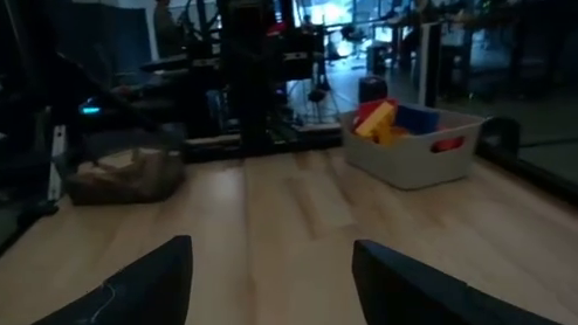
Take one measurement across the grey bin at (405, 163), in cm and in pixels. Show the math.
Physical span: about 19.3 cm
Opposite edges: (344, 151), (474, 148)
Span in pixels = sqrt((474 - 344)^2 + (151 - 148)^2) = 130 px
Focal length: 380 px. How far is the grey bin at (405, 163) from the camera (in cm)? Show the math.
Depth = focal length * physical span / span in pixels = 380 * 19.3 / 130 = 56.4 cm
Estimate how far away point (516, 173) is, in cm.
54.2
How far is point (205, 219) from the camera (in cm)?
53.6
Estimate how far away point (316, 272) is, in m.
0.392
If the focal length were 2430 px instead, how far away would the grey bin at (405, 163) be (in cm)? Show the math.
Depth = focal length * physical span / span in pixels = 2430 * 19.3 / 130 = 360.8 cm
